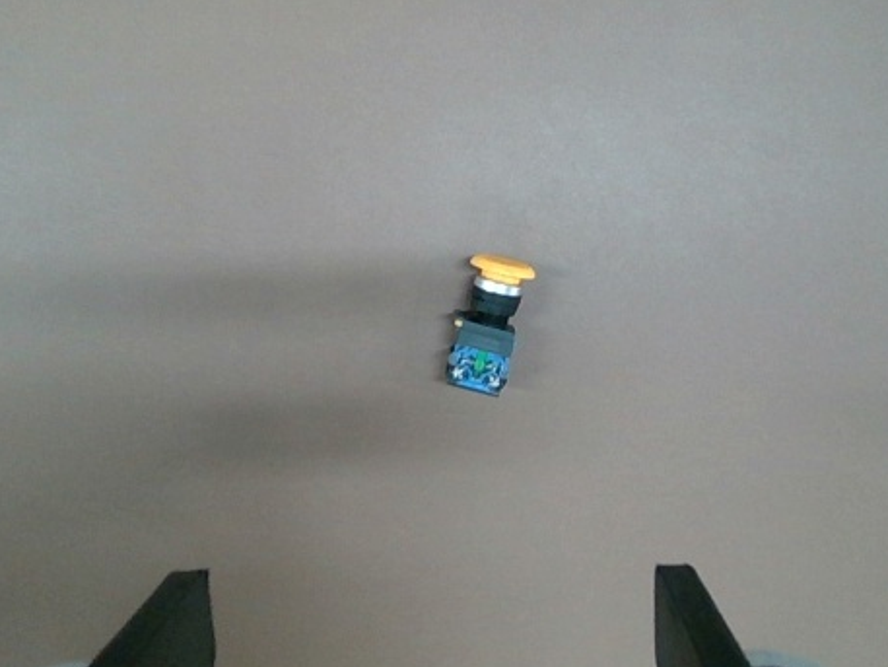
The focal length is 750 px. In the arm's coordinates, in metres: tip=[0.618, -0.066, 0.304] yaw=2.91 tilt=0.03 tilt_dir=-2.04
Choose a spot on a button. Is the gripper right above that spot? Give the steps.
Button: at (494, 312)
Where the gripper would land: (456, 366)
Error right in the image ≈ 0.022 m
Error up in the image ≈ 0.032 m
Image right, in the arm's axes = (cos(yaw), sin(yaw)) = (cos(2.91), sin(2.91)) = (-0.973, 0.230)
Image up, in the arm's axes = (-sin(yaw), cos(yaw)) = (-0.230, -0.973)
Move = error right × image right + error up × image up = 0.022 × (-0.973, 0.230) + 0.032 × (-0.230, -0.973) = (-0.029, -0.026) m
Target = tip + move = (0.618, -0.066) + (-0.029, -0.026) = (0.589, -0.092) m
Length of the move = √((-0.029)² + (-0.026)²) = 0.039 m
Lined up (within 0.02 m)? 0.039 ≥ 0.02, so no
